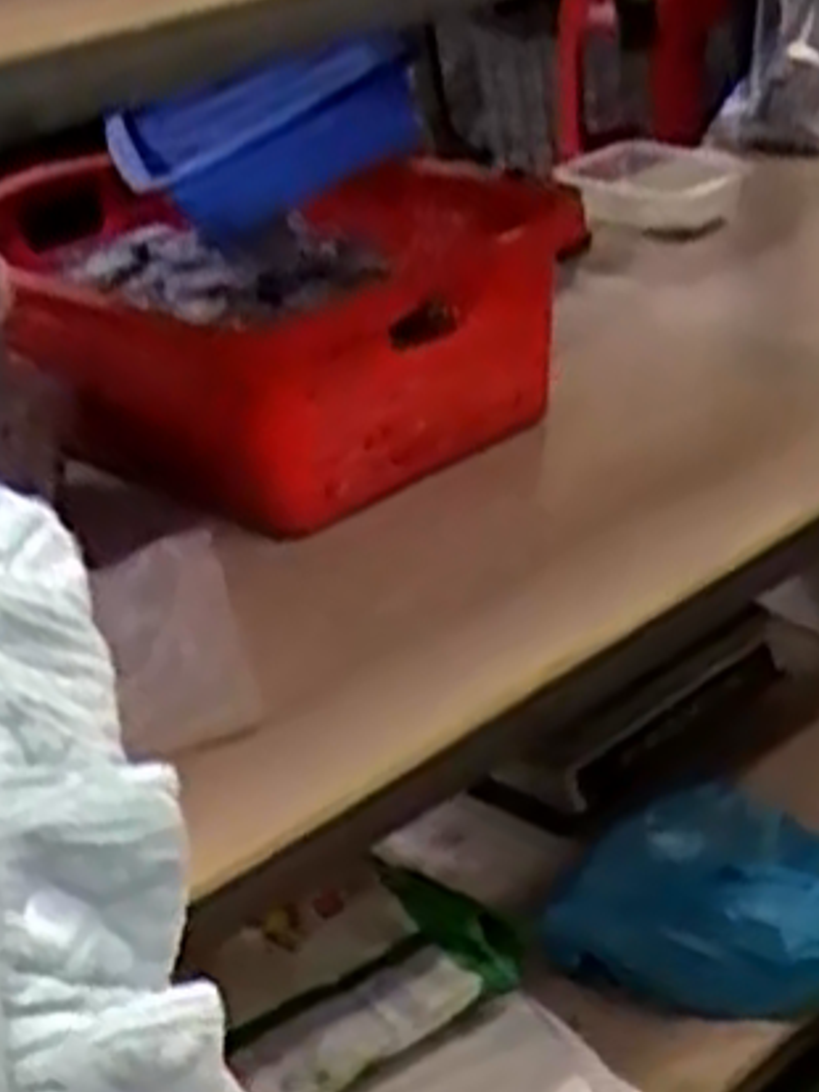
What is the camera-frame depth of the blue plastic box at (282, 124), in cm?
131.6
